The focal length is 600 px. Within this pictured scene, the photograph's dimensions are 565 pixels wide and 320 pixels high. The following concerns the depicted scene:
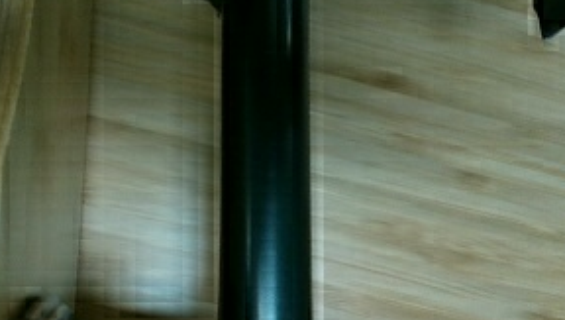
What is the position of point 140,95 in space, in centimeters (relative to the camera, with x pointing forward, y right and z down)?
(20.7, -4.9, -2.2)

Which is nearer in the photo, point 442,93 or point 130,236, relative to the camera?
point 130,236

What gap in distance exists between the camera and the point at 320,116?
220 mm

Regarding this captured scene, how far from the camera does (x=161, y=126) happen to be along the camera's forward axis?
0.207 m

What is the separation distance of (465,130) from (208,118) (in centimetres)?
9.6

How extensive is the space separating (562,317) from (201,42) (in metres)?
0.163

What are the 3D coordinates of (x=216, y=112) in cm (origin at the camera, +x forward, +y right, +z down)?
(21.1, -2.3, -1.7)

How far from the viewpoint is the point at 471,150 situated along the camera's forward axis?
0.228 metres

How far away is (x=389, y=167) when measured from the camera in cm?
22.2

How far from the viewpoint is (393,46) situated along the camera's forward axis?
228 millimetres

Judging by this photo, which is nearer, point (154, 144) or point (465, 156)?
point (154, 144)

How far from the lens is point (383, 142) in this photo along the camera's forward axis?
0.731 feet

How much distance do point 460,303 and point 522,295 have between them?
2.4 centimetres

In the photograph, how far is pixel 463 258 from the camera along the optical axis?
222mm

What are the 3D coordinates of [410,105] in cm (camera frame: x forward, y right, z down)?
(22.6, 4.8, -2.0)

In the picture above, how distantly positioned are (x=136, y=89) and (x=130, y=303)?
0.072 m

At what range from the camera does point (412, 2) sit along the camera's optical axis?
0.761 feet

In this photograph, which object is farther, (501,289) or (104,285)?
(501,289)

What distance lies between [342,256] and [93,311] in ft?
0.281

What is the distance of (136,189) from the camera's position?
20.3 cm

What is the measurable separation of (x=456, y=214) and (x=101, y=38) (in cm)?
14.1
